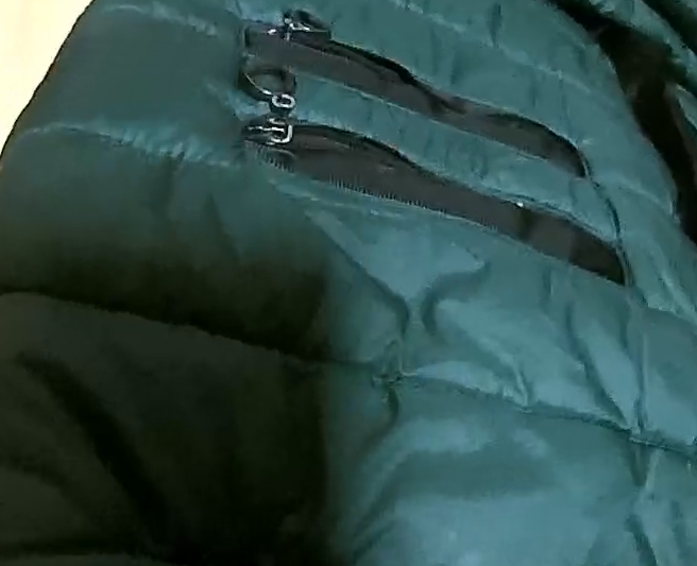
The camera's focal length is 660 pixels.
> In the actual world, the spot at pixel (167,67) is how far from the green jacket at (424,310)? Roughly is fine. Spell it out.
Eighty-one millimetres.
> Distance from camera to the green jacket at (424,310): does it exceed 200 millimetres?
No.
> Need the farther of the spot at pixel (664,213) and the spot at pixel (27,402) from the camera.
The spot at pixel (664,213).
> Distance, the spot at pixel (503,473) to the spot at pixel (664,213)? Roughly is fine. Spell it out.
One hundred thirty-three millimetres.
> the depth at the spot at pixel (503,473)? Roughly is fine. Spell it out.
One hundred twenty-four millimetres.
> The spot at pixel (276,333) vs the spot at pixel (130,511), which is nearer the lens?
The spot at pixel (130,511).
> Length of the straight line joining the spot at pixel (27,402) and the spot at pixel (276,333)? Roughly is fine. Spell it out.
Forty-seven millimetres.
